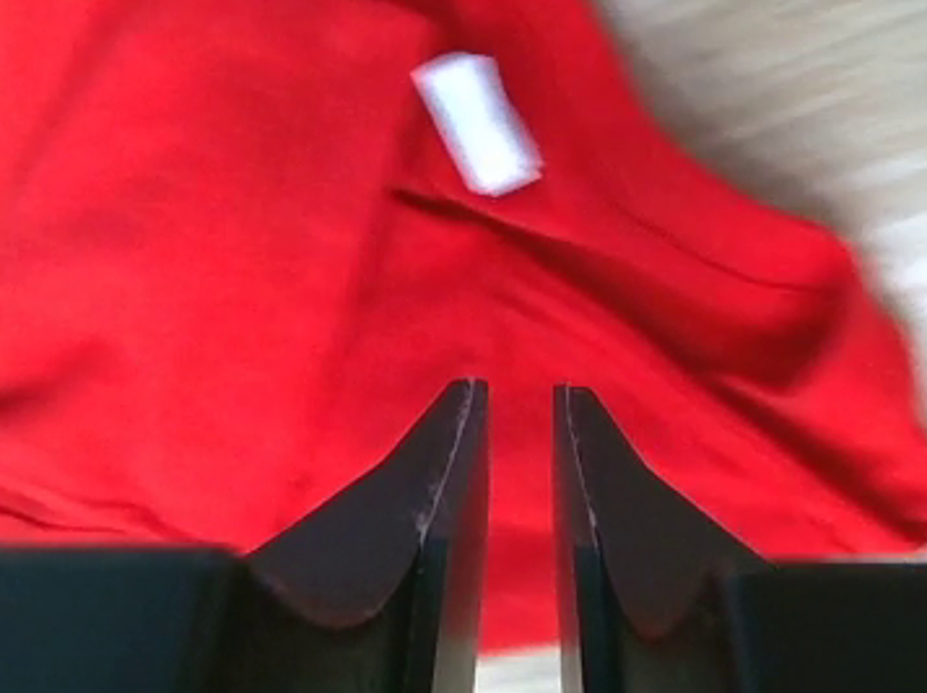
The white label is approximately 1.4 cm in width.
